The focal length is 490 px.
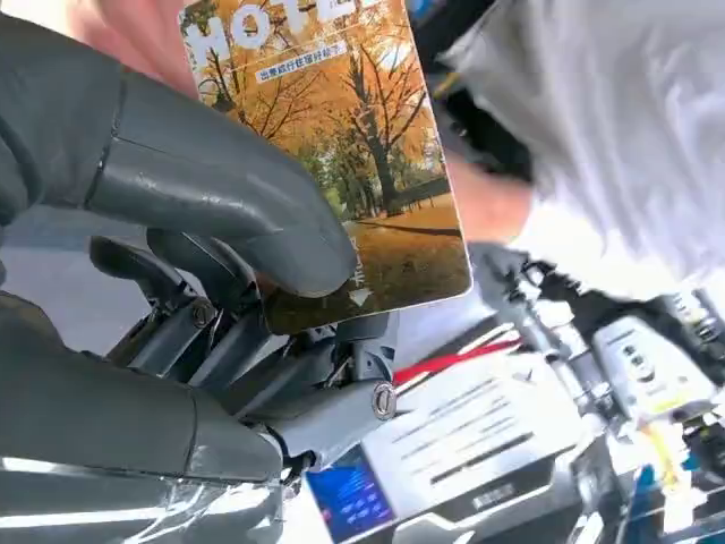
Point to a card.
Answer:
(343,147)

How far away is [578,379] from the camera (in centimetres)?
183.1

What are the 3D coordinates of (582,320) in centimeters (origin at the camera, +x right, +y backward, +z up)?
(79.7, -179.5, -17.5)

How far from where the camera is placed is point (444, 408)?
6.124 metres

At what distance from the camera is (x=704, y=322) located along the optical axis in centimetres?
161.3

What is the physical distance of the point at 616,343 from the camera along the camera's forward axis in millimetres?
1701

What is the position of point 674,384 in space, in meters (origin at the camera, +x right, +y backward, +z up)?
(1.013, -1.610, -0.367)

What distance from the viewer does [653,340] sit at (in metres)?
1.648

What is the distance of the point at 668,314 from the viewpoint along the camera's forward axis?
1.660 metres

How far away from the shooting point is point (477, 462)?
5.821 metres

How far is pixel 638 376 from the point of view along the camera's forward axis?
5.446 ft
